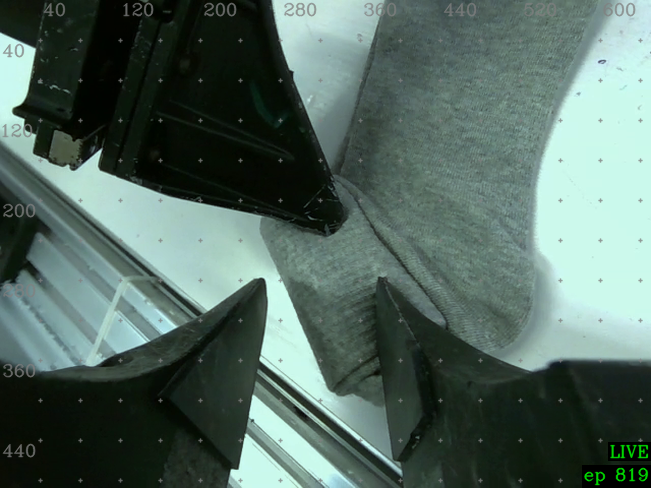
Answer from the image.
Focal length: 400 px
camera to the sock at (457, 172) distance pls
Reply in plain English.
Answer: The distance between the lens and the sock at (457, 172) is 15.9 cm.
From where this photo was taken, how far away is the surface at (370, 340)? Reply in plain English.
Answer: The surface at (370, 340) lies at roughly 14.6 cm from the camera.
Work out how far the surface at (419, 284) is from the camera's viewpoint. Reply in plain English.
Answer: The surface at (419, 284) sits 15.1 cm from the camera.
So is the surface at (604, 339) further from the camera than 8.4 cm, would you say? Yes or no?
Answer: Yes.
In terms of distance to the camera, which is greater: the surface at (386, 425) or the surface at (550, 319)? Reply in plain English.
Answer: Between the surface at (550, 319) and the surface at (386, 425), the one that lies farther from the camera is the surface at (386, 425).
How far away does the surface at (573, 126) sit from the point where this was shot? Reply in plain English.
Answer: The camera sees the surface at (573, 126) at a depth of 14.3 cm.
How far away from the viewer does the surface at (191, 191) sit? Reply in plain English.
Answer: The camera is separated from the surface at (191, 191) by 13.3 cm.
